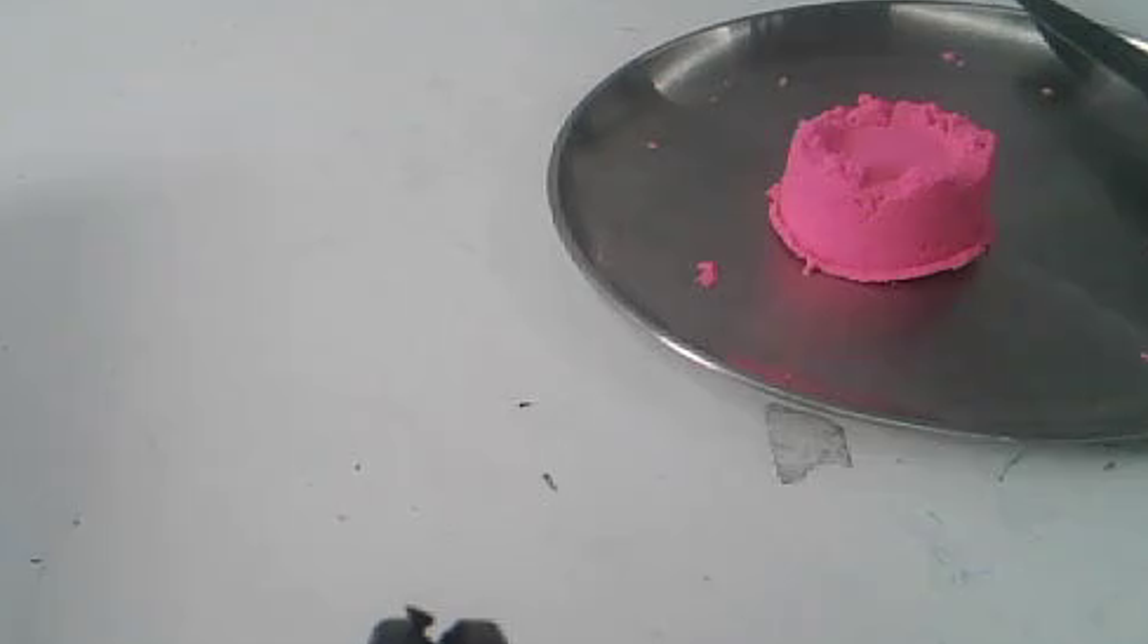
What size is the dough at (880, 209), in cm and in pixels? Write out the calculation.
Physical size ≈ 6.1 cm
Endpoints: (877, 283), (886, 100)
Size in pixels = √((886 - 877)² + (283 - 100)²) = 183 px
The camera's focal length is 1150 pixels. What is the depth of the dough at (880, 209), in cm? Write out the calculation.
Distance from the camera = focal length × physical size / size in pixels = 1150 × 6.1 / 183 = 38.3 cm
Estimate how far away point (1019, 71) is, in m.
0.462
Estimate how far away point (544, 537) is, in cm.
30.5
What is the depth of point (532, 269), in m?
0.399
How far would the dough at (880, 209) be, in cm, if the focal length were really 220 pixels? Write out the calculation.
Distance from the camera = focal length × physical size / size in pixels = 220 × 6.1 / 183 = 7.3 cm
